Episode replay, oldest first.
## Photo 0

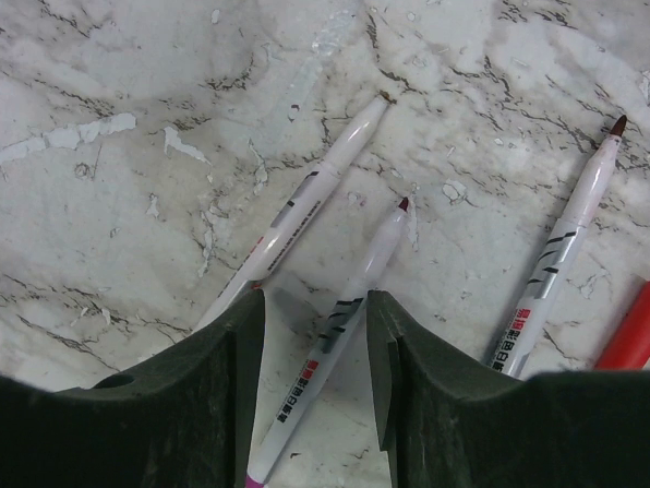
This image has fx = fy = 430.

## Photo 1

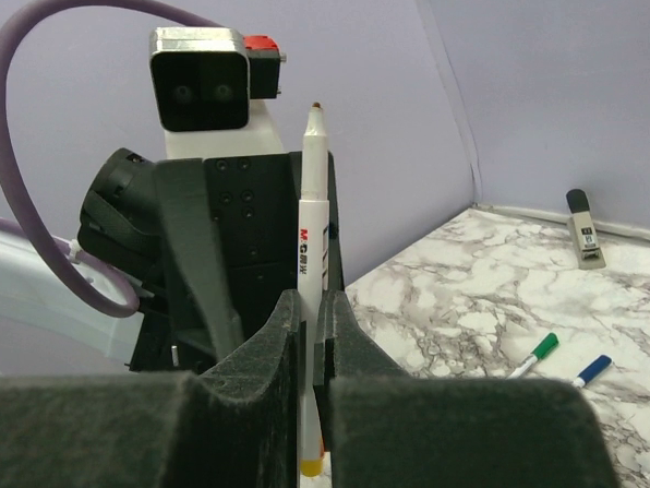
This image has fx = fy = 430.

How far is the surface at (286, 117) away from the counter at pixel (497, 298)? Roughly 431mm.
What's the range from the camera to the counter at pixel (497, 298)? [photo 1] It's roughly 609mm from the lens.
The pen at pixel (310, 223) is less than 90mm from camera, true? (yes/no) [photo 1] No
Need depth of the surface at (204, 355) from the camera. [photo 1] Approximately 179mm.
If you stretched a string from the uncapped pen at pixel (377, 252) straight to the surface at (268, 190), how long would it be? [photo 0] The distance is about 45mm.
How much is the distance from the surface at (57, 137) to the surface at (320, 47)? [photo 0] About 102mm.
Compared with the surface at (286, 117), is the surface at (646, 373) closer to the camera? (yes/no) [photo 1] Yes
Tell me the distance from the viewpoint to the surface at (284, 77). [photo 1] It's 686mm away.
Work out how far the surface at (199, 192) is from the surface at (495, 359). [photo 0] I get 122mm.
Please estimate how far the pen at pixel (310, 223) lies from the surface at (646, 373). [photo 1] I'd say 459mm.
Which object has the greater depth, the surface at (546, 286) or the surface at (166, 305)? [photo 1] That's the surface at (546, 286).
